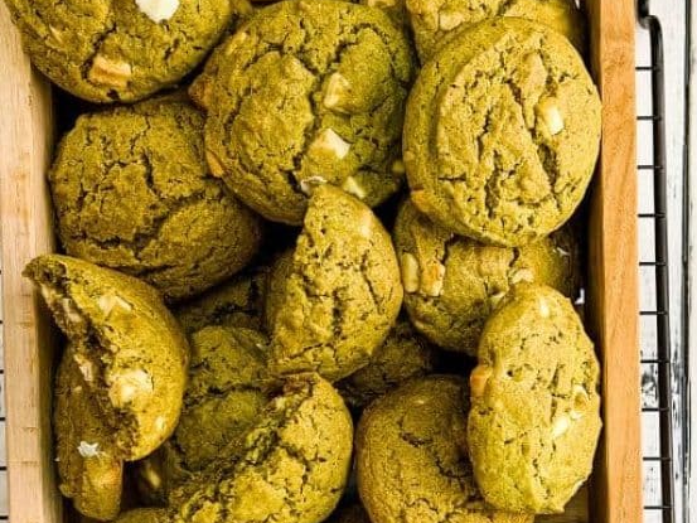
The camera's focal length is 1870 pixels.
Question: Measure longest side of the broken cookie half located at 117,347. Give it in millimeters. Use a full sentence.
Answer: The length of the broken cookie half located at 117,347 is about 61 millimeters.

